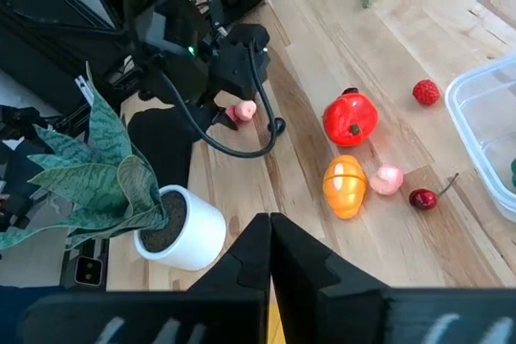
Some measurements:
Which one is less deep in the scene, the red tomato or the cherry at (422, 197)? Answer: Closer: the cherry
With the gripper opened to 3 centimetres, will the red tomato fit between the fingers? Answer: no
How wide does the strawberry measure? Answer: roughly 2.8 centimetres
